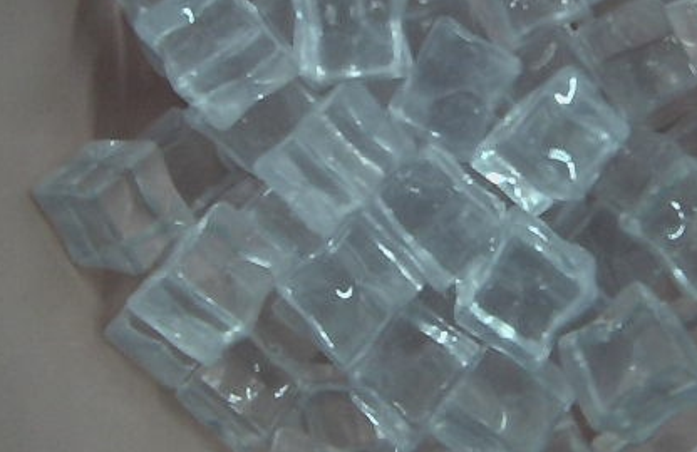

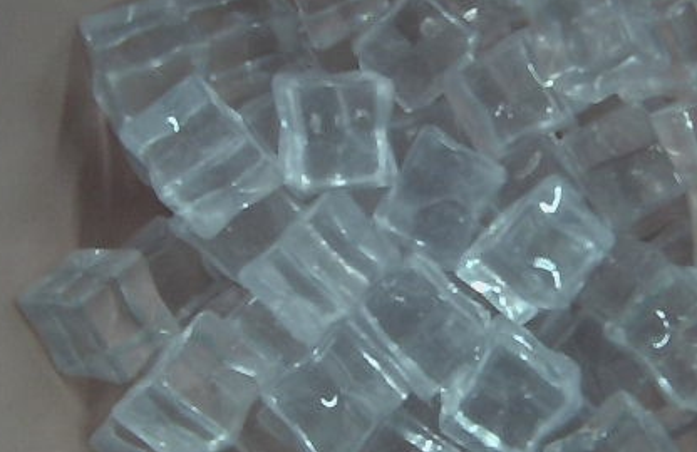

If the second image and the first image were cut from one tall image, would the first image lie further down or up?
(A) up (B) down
B
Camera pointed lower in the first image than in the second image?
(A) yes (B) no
A
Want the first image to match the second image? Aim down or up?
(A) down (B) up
B
